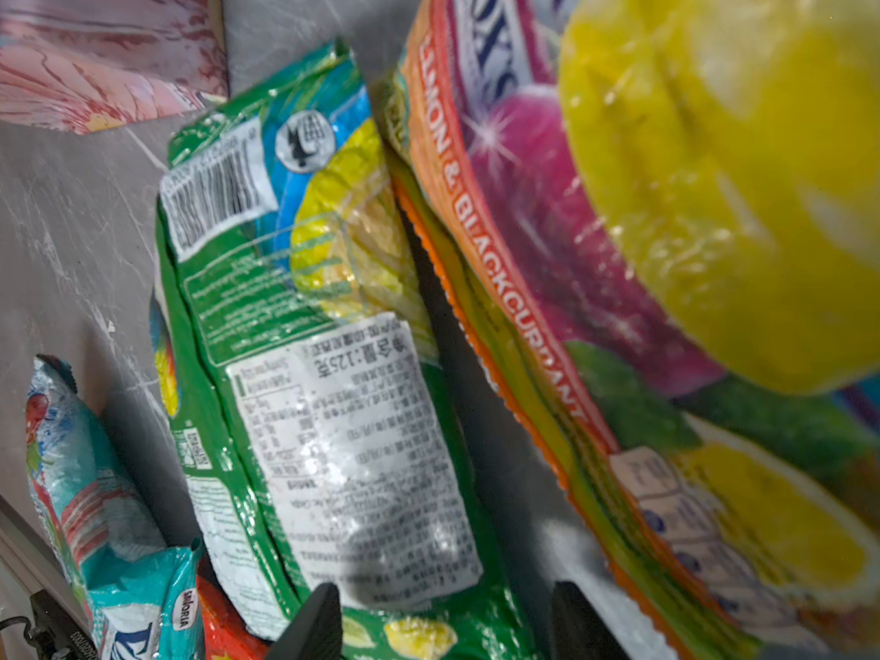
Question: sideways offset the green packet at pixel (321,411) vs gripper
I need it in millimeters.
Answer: left 27 mm

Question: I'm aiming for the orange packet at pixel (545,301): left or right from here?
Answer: right

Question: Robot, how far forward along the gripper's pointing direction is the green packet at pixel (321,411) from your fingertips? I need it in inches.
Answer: about 0.6 in

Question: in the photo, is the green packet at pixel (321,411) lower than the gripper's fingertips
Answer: no

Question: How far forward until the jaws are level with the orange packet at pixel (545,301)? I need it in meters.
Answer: about 0.006 m

